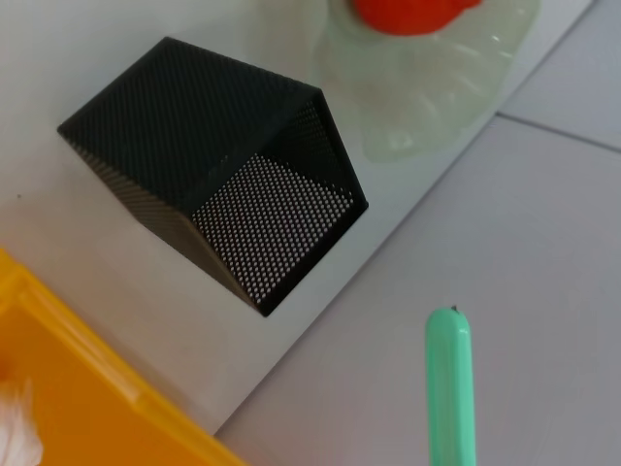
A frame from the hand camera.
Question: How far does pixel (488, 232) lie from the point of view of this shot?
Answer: 0.460 metres

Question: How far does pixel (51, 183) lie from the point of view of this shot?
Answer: 0.278 metres

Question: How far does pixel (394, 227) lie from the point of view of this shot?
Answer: 0.495 metres

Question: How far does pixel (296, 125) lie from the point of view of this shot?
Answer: 0.255 metres

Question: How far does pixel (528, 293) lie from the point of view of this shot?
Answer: 0.417 metres

